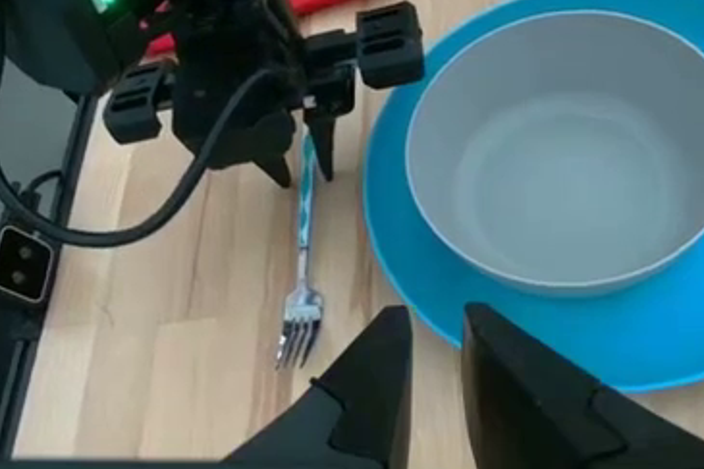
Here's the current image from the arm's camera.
If the wrist turned the camera away from the plate at x=660, y=334, would it be turning left or right?
Answer:
Left
If I push the plate at x=660, y=334 from its left side, will it move toward the centre or away from the centre of the photo?
Answer:
Away from the centre
To set a cup down right next to the bowl at x=573, y=145, which side of the image should it go on, left or right?
Answer:
Right
